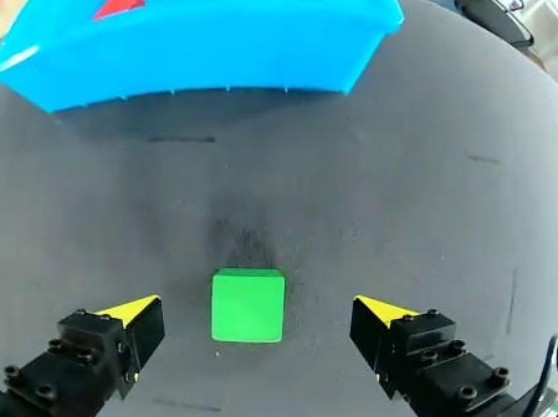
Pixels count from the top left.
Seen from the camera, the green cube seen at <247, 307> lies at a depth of 3.8 inches.
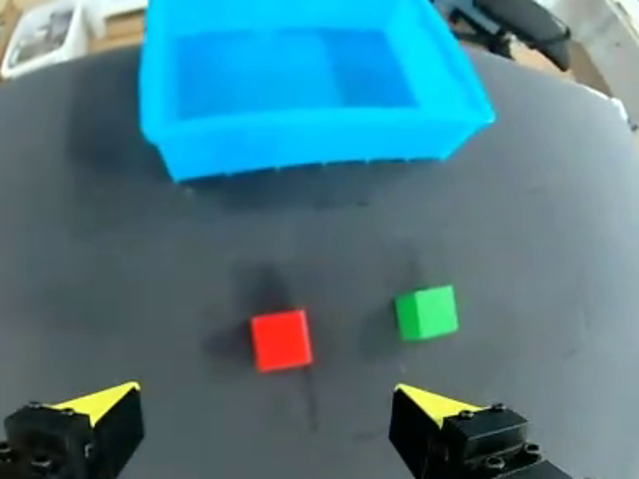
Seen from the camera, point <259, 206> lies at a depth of 9.1 inches.
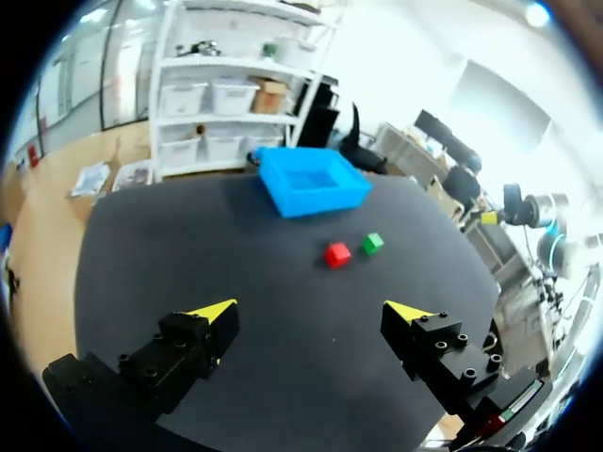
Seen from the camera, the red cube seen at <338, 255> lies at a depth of 13.2 inches.
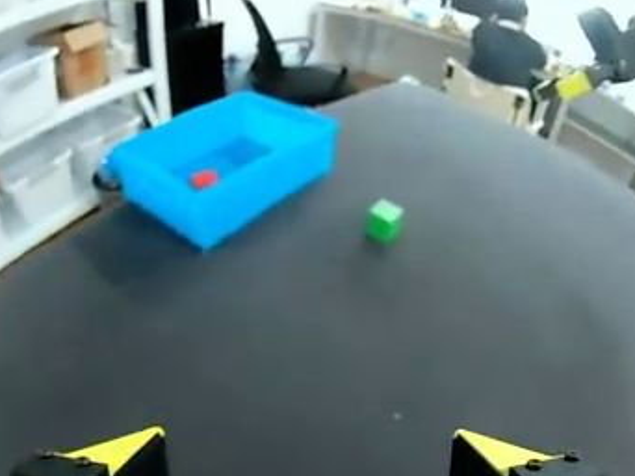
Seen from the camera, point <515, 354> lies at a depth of 12.7 inches.
